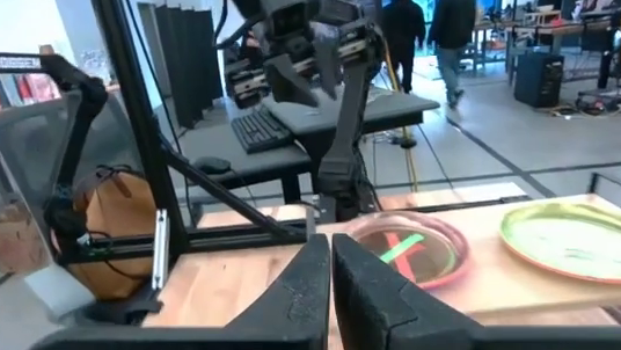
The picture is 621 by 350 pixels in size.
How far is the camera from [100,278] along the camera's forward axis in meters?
0.97

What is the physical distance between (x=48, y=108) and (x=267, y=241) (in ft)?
2.93

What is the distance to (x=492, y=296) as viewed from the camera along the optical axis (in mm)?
374

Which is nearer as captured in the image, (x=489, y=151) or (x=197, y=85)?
(x=489, y=151)

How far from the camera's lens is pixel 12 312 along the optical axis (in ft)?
6.60

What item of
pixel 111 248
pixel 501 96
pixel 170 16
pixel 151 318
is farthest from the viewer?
pixel 501 96

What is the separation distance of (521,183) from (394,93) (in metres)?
1.76

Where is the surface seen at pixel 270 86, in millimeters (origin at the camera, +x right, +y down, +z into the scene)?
(-49, -107, 459)

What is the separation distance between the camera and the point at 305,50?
455mm

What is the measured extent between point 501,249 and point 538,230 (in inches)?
2.41

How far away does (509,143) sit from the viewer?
3317 mm

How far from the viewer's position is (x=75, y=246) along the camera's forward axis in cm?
79.6

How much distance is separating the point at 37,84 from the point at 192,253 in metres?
2.38

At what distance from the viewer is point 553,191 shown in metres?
2.47

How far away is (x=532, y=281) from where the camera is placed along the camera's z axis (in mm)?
387

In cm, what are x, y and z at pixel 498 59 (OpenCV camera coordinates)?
(259.2, -158.8, 529.1)

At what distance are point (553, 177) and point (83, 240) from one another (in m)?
2.84

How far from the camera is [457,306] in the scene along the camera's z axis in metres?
0.36

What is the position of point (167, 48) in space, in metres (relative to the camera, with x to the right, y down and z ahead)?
(-1.429, -1.266, 3.730)

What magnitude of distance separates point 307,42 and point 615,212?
0.42m

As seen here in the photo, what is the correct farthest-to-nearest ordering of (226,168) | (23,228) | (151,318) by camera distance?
1. (23,228)
2. (226,168)
3. (151,318)

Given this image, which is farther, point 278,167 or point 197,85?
point 197,85

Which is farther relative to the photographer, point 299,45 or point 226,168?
point 226,168
